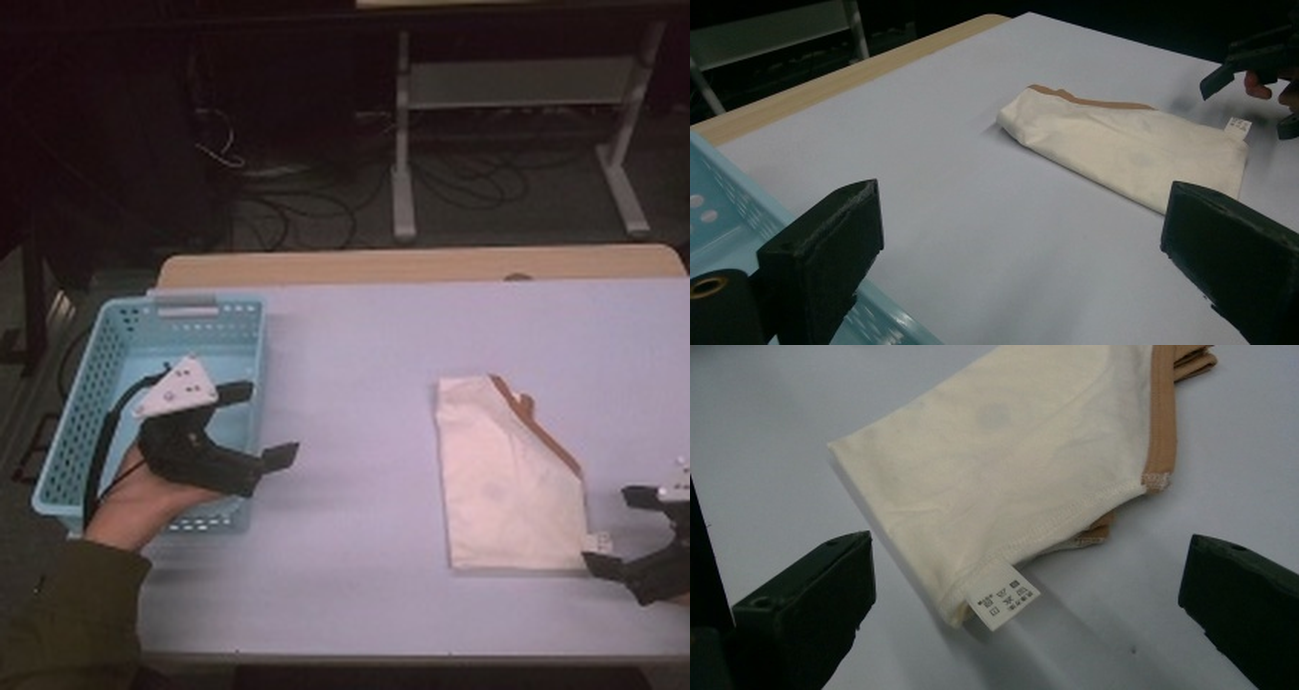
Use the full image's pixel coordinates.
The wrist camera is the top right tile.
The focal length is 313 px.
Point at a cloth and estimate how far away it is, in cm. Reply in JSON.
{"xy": [1129, 144], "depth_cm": 32.7}
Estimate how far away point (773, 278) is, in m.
0.057
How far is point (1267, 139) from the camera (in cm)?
36.1
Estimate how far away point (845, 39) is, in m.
1.969
